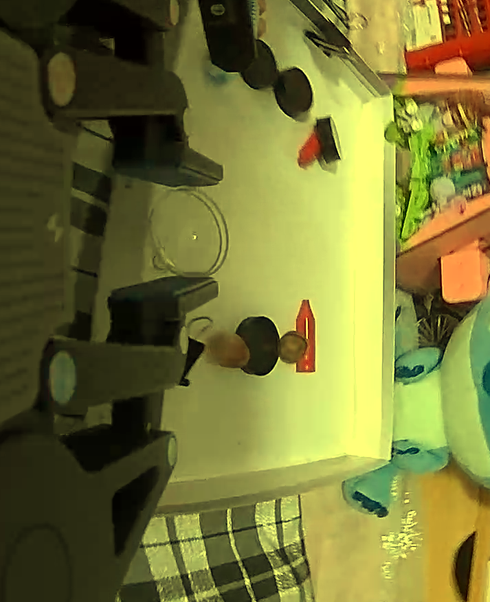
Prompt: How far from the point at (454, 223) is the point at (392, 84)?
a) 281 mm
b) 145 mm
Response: b

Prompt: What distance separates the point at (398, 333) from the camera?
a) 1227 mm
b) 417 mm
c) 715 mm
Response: b

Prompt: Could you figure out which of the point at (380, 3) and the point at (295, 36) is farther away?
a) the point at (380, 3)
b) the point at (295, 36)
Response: a

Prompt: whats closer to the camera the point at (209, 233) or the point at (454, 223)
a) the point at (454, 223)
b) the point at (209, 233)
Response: b

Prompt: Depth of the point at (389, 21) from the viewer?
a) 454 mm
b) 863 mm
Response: a

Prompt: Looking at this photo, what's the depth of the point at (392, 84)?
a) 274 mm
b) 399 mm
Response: b

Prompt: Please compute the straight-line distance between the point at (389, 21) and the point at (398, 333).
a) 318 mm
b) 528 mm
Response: a

